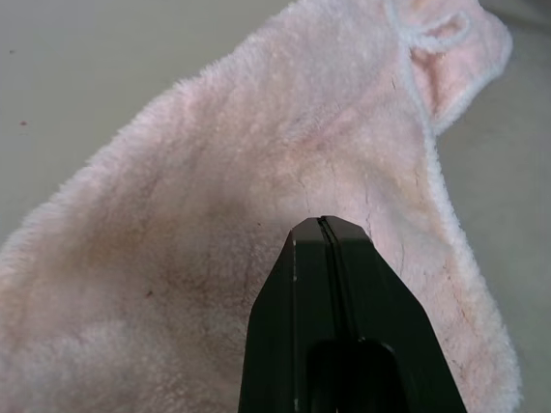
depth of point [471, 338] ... 12 cm
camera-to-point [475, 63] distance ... 19 cm
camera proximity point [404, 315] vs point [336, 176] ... point [404, 315]
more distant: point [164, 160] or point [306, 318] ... point [164, 160]
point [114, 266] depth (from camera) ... 9 cm
